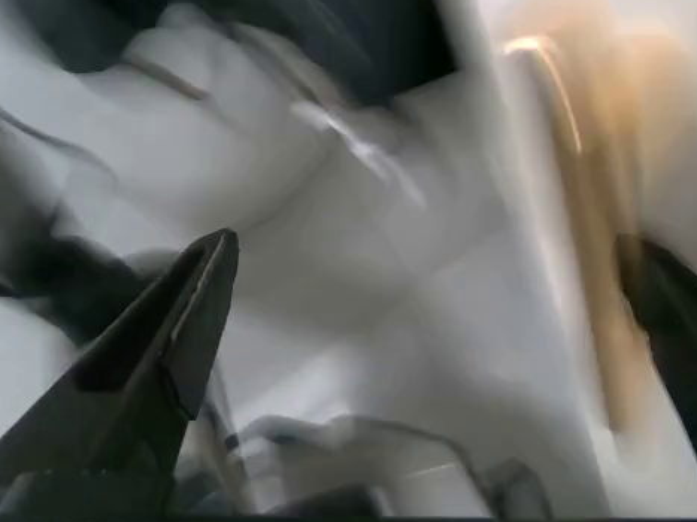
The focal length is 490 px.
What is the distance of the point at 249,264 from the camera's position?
2.446 ft

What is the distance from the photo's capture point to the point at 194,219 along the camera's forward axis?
0.669m

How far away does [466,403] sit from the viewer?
770 millimetres

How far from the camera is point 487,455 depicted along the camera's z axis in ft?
2.321

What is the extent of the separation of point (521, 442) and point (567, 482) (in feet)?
0.270

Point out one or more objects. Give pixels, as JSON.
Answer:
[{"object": "handle", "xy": [590, 275]}]

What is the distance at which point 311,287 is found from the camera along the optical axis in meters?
0.808

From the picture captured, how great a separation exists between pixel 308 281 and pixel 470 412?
333 millimetres

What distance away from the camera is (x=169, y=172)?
0.625 metres

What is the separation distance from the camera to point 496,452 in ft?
2.305

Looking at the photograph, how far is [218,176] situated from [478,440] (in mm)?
534

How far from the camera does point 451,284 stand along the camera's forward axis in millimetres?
898

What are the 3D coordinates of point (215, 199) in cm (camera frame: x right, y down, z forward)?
(-17.3, -8.2, 66.3)

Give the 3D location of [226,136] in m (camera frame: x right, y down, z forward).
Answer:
(-0.150, -0.156, 0.622)
